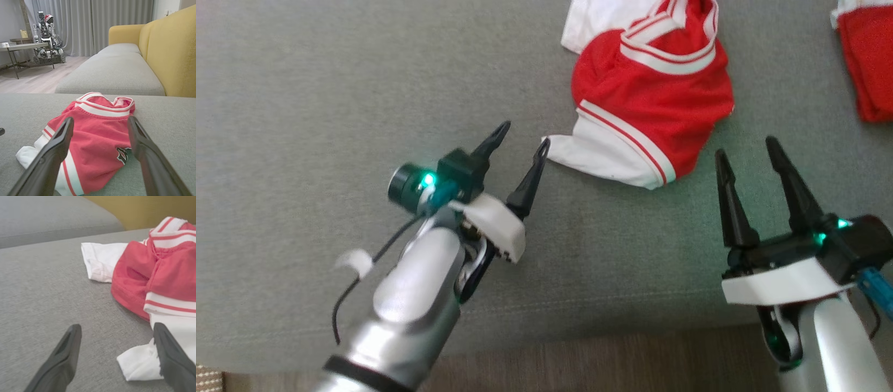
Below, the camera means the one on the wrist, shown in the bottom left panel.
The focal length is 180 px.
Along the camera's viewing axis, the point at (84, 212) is 60.1 centimetres out.
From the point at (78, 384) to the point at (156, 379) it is 6.1 centimetres.
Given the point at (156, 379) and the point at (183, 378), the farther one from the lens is the point at (156, 379).
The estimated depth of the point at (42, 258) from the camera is 28.7 centimetres.
